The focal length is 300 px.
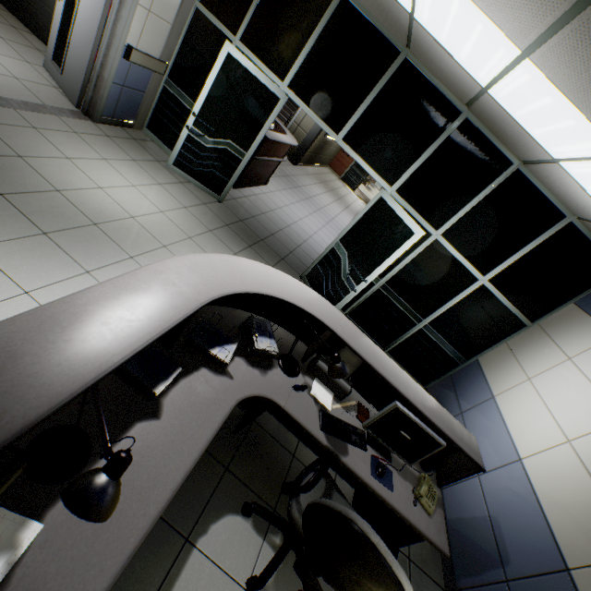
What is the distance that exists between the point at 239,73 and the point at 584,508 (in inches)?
239

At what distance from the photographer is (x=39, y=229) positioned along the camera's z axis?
2.61m

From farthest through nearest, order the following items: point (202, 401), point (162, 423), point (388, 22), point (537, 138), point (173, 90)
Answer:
point (173, 90), point (388, 22), point (537, 138), point (202, 401), point (162, 423)

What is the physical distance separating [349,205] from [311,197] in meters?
4.00

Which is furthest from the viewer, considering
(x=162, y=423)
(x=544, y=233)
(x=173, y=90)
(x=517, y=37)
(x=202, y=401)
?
(x=173, y=90)

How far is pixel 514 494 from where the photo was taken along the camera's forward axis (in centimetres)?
299

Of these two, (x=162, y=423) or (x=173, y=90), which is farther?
(x=173, y=90)

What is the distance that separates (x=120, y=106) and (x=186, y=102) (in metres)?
0.96

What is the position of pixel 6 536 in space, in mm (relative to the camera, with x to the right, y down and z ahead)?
(-901, 748, 919)

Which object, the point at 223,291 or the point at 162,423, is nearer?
the point at 162,423

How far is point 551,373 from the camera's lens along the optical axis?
3637mm

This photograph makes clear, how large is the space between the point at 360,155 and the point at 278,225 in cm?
241

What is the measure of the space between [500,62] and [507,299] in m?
3.25

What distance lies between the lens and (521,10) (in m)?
1.71

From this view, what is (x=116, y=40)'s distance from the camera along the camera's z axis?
3.76 metres

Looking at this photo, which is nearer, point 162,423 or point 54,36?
point 162,423

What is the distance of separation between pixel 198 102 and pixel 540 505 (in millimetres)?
6202

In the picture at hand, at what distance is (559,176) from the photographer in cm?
318

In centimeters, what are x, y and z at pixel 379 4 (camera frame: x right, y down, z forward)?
(91, -318, 322)

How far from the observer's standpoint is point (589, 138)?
219 cm

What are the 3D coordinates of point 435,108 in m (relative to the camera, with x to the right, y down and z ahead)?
(1.81, -2.42, 3.83)

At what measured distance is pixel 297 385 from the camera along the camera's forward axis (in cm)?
218

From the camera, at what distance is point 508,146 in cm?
363
